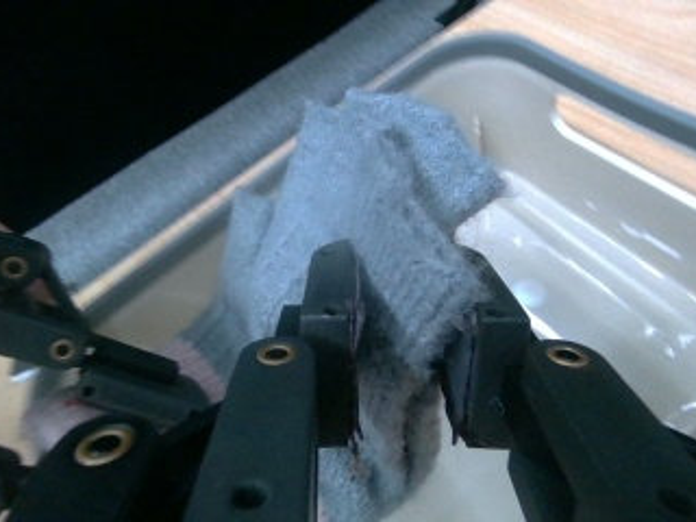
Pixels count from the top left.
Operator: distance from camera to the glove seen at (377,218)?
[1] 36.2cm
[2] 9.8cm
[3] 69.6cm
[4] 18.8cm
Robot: [2] 9.8cm
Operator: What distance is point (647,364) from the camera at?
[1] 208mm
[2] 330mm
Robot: [1] 208mm
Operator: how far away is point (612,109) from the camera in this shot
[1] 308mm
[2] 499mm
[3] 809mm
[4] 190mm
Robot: [4] 190mm
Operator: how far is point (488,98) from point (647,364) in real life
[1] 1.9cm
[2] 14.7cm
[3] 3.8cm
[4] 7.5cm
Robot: [2] 14.7cm
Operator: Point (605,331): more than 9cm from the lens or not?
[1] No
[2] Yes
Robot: [2] Yes
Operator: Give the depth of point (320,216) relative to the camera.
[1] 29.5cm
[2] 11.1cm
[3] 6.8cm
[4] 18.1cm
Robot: [2] 11.1cm
